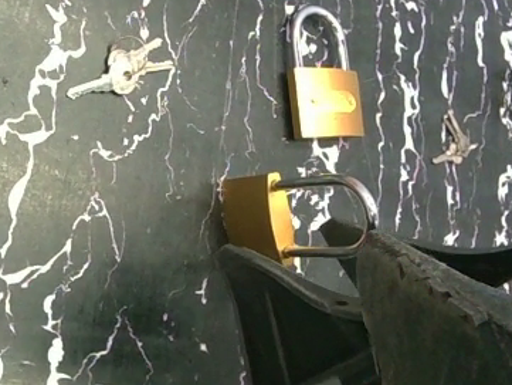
The brass padlock located at (324, 85) length? Report lengths in centimeters.
=> Roughly 9.9 cm.
Work out how far the brass padlock located at (324, 85) is from the camera's viewpoint. Report lengths in centimeters.
=> Maybe 44.3 cm.
